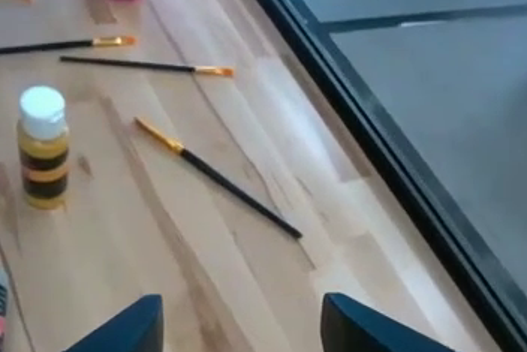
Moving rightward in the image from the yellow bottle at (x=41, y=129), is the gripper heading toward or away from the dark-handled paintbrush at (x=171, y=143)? toward
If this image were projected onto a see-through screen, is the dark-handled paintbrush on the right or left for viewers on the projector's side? left
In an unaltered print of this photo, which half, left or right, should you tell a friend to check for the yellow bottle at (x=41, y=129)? left
